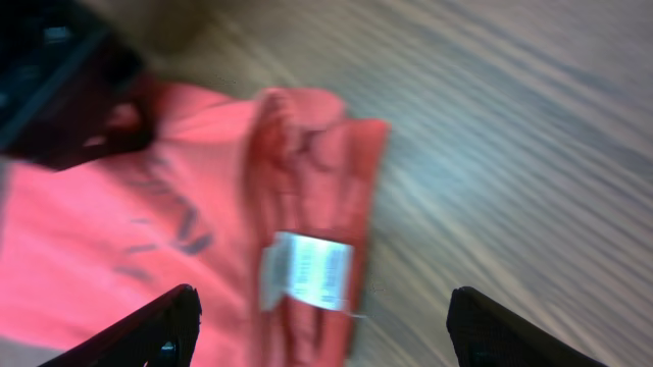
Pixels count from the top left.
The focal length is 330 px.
Answer right or left: where is the white tag located at (320, 258) relative to the red cloth located at (157, 218) in the photo?
right
Is the white tag located at (320, 258) wider than what fits between fingers that open to 2 centimetres?
yes
